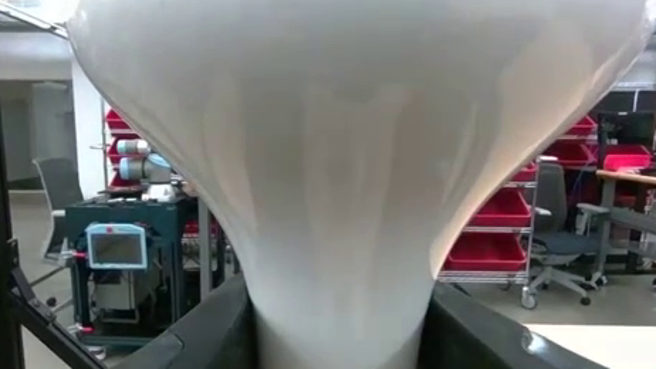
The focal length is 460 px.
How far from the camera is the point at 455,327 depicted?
80mm

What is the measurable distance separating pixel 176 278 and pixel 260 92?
95.71 inches

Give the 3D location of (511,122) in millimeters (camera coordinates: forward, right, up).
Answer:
(70, 27, 9)

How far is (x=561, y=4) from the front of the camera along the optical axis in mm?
63

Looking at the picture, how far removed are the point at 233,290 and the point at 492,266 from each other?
3056mm

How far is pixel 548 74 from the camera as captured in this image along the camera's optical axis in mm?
67

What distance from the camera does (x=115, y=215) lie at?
2205 millimetres

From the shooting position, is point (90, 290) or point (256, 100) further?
point (90, 290)

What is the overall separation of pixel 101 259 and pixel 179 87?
7.990 ft

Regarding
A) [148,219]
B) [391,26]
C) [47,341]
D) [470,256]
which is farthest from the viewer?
[470,256]

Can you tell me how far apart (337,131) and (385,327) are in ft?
0.122

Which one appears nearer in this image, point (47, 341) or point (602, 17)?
point (602, 17)

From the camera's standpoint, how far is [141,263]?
2.204m

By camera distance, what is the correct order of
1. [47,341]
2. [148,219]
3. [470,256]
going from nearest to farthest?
[47,341] → [148,219] → [470,256]

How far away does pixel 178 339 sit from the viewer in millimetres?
67

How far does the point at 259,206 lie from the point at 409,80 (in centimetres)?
3.0

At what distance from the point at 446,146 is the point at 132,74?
0.155 feet

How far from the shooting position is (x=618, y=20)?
6.6cm

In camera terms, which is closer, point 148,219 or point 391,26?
point 391,26

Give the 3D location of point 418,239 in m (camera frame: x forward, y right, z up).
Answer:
(0.076, 0.015, -0.009)

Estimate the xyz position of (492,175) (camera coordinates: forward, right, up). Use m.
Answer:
(0.076, 0.026, 0.001)

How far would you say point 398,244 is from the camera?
75 millimetres

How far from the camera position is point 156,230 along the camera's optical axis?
7.341ft
